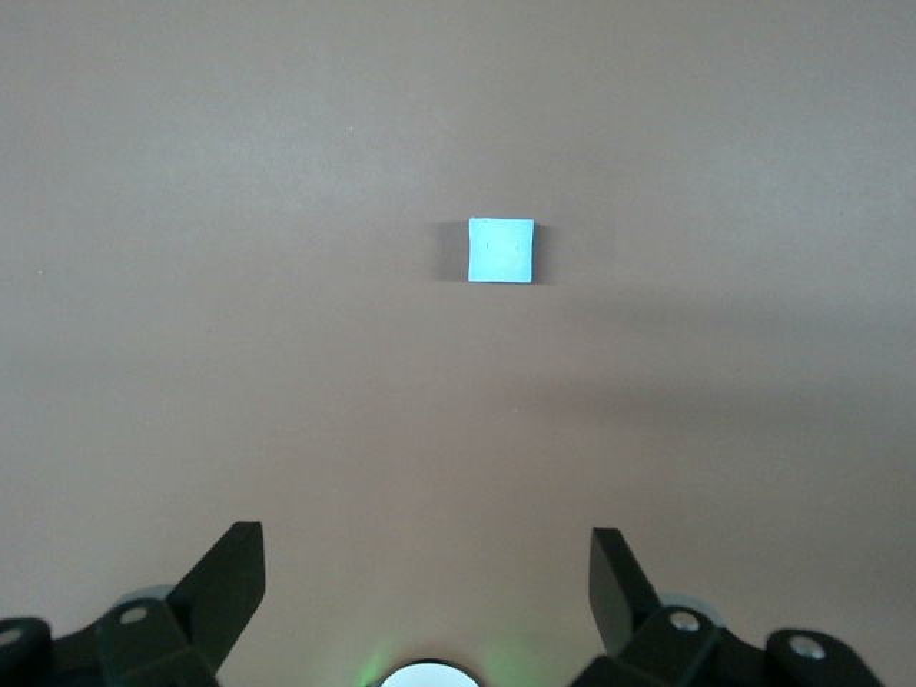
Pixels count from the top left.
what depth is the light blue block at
52.8 cm
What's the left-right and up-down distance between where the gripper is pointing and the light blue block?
4.7 cm right / 13.2 cm up
